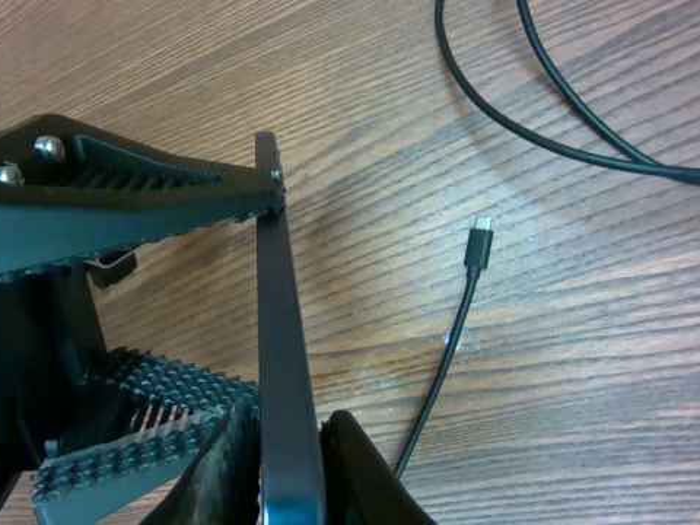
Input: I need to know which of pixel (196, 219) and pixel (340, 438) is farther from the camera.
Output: pixel (196, 219)
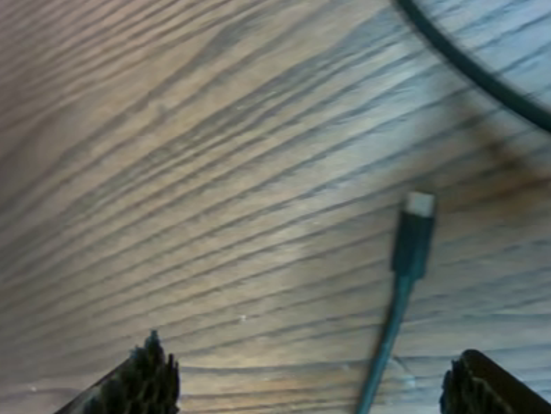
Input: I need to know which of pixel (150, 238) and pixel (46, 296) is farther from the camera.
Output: pixel (46, 296)
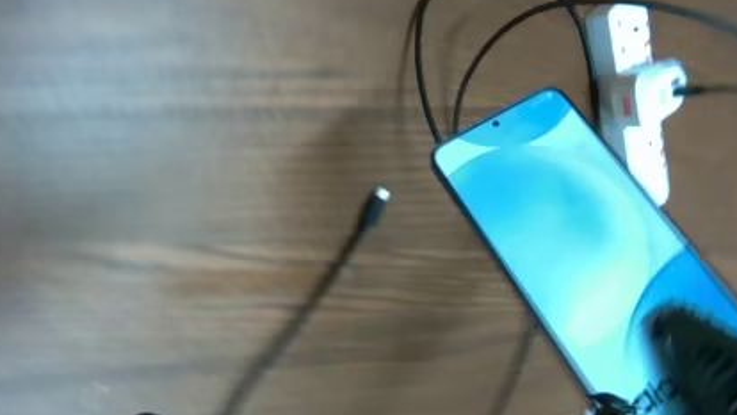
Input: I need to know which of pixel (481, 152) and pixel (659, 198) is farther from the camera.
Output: pixel (659, 198)
